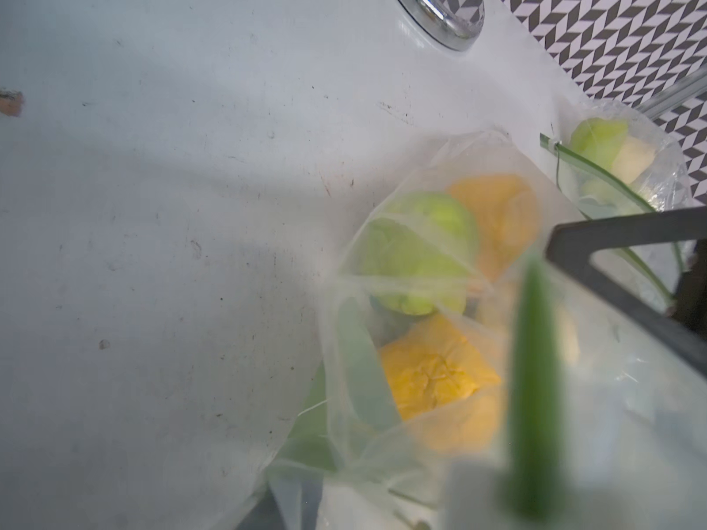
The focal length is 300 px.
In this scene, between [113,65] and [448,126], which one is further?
[448,126]

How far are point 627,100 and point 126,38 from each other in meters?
0.83

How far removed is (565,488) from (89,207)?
0.623ft

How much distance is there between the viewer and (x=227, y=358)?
14.9 centimetres

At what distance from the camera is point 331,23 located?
24.0 cm

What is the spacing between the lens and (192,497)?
0.13 m

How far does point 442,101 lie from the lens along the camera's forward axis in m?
0.30

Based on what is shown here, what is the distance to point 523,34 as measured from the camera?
473 millimetres

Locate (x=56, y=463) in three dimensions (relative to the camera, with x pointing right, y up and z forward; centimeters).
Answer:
(-10.4, -6.6, 12.0)

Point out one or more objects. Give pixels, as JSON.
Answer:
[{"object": "pears", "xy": [415, 257]}]

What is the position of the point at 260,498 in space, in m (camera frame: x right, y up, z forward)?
(-0.041, -0.099, 0.138)

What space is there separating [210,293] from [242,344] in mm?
27

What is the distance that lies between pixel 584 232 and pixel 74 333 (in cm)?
20.1

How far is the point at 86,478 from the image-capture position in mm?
122

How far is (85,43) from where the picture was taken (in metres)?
0.16

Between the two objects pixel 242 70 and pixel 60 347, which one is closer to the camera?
pixel 60 347

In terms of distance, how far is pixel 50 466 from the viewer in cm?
11.9

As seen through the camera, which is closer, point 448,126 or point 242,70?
point 242,70
